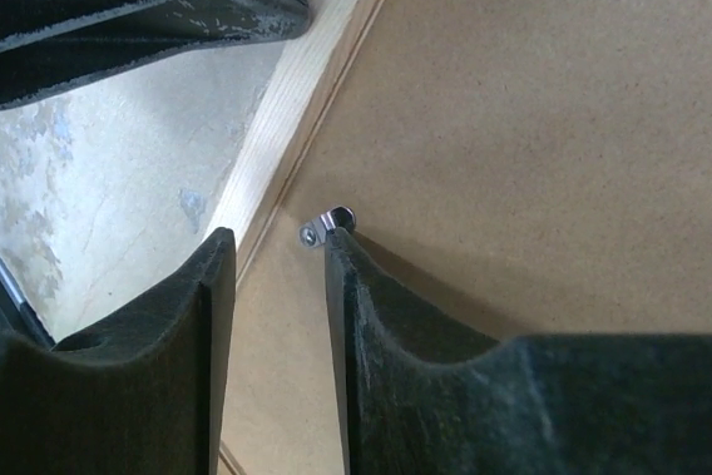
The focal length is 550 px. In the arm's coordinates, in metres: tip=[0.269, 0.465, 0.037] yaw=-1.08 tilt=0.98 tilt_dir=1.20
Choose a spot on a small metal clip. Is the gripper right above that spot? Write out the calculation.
Small metal clip: at (336, 218)
Going straight down, the gripper lands at: (312, 228)
Error right in the image: about 0.009 m
Error up in the image: about 0.006 m
Image right, in the arm's axes = (cos(yaw), sin(yaw)) = (cos(-1.08), sin(-1.08)) = (0.471, -0.882)
Image up, in the arm's axes = (-sin(yaw), cos(yaw)) = (0.882, 0.471)
Move = error right * image right + error up * image up = 0.009 * (0.471, -0.882) + 0.006 * (0.882, 0.471) = (0.010, -0.005) m
Goal = tip + move = (0.269, 0.465) + (0.010, -0.005) = (0.279, 0.460) m
Length of the move = sqrt(0.010^2 + (-0.005)^2) = 0.011 m
Lined up (within 0.02 m)? 0.011 < 0.02, so yes
